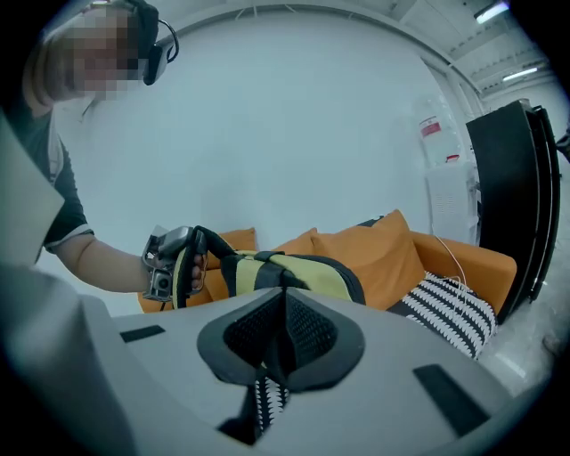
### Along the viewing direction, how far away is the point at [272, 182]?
I'd say 24.9 inches.

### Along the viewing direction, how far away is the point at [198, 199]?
I'd say 23.8 inches.

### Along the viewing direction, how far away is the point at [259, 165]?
I'd say 24.3 inches.

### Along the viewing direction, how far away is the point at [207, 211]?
I'd say 24.3 inches.

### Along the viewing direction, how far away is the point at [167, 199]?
I'd say 23.0 inches.

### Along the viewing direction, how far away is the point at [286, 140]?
I'd say 24.1 inches.

